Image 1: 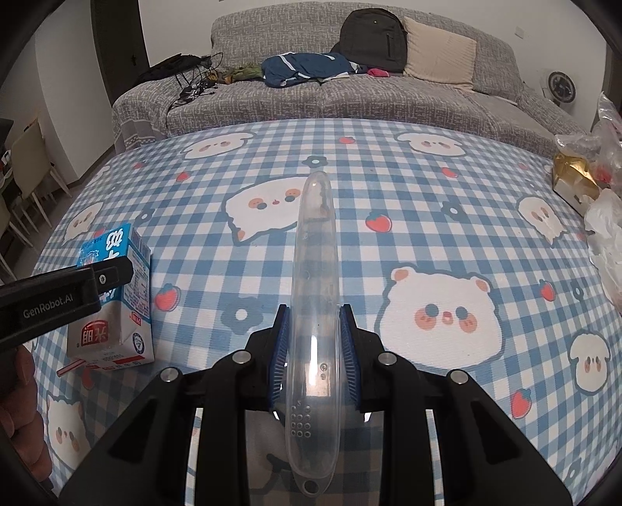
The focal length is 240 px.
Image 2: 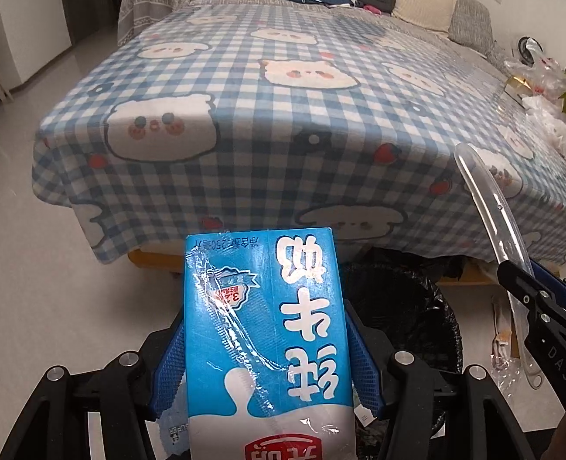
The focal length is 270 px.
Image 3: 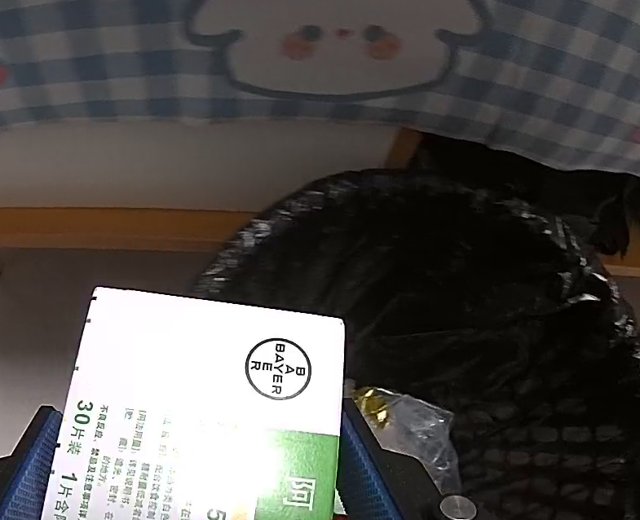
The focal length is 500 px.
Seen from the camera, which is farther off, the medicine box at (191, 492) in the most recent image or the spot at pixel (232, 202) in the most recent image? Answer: The spot at pixel (232, 202) in the most recent image
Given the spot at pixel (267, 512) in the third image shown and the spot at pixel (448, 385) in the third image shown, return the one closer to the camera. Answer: The spot at pixel (267, 512) in the third image shown
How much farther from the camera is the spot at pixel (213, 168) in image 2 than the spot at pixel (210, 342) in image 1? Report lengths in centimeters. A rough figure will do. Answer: 8 cm
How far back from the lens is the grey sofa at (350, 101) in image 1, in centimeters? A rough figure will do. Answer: Approximately 66 cm
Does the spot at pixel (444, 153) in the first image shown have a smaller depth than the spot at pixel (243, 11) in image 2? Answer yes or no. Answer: Yes
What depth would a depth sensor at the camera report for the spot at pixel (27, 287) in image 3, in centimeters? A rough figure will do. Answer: Approximately 46 cm
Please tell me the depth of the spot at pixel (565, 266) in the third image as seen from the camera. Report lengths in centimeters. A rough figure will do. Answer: Approximately 28 cm
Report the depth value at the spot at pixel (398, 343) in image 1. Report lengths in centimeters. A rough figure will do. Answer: Approximately 14 cm
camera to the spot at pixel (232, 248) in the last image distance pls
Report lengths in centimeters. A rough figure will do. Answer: Approximately 23 cm
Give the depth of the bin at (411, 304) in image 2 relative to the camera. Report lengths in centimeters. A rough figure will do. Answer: Approximately 38 cm
